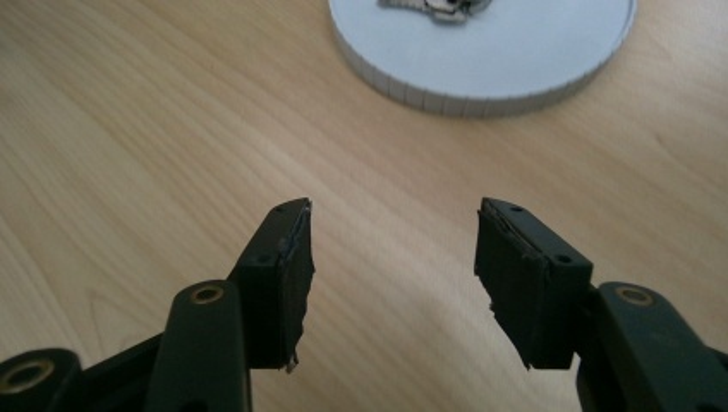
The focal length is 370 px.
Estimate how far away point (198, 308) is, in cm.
6.4
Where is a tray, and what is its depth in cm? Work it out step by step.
Location: (515, 59)
Edges: (345, 58), (610, 58)
Size in pixels = 610 - 345 = 265 px
Physical size ≈ 13.4 cm
Distance = focal length · physical size / size in pixels = 370 · 13.4 / 265 = 18.7 cm
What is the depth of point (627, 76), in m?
0.194
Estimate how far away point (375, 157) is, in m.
0.187
